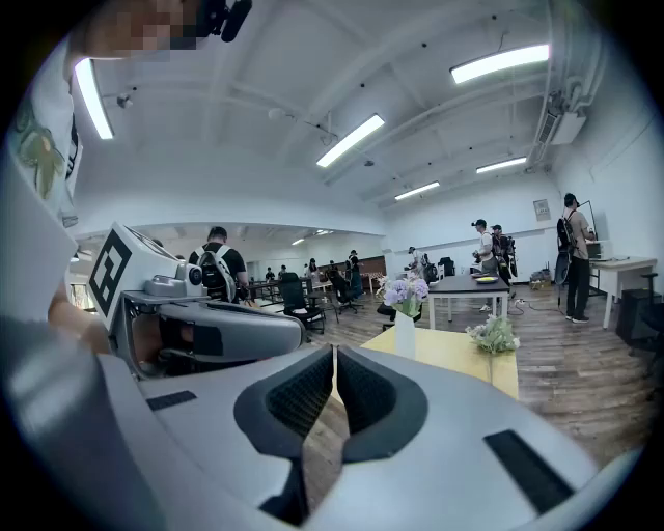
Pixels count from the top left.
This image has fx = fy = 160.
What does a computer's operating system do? It manages the computer's hardware and lets other programs run on it.
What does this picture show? It shows a wide-angle view past a gripper's jaws into a bright room with flowers on a yellow table and several people standing around.
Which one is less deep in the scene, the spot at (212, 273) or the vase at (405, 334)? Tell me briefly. the vase at (405, 334)
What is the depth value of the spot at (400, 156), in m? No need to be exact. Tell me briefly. Close to 3.3 m.
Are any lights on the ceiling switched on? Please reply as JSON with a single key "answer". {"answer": "yes"}
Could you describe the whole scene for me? A large white-walled room with a wooden floor is seen through a fisheye lens, with a grey gripper with black jaw pads filling the foreground. Just beyond it, purple and white flowers and some greenery sit on a yellow table. Further back, people, some wearing backpacks, stand near tables and office chairs under long ceiling lights.
